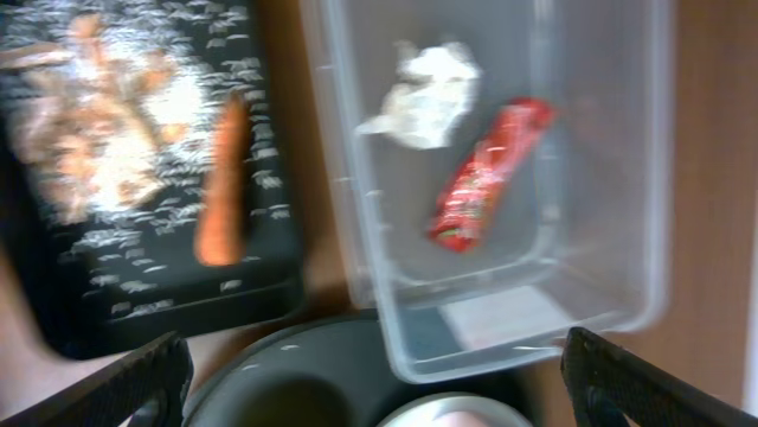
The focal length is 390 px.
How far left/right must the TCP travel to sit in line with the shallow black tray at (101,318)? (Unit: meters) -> It comes to 0.217m left.
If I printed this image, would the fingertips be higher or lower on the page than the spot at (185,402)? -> The fingertips are higher in the image.
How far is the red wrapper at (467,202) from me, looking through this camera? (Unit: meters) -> Estimated at 0.312m.
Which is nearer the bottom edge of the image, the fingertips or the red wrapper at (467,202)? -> The fingertips are nearer the bottom of the image than the red wrapper at (467,202).
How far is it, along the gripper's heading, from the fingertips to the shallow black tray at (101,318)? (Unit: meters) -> 0.159m along the approach axis.
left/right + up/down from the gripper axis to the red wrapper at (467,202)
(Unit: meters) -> Shift 0.071m right and 0.056m down.
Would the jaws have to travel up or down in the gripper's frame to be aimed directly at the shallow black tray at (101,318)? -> You'd move down.
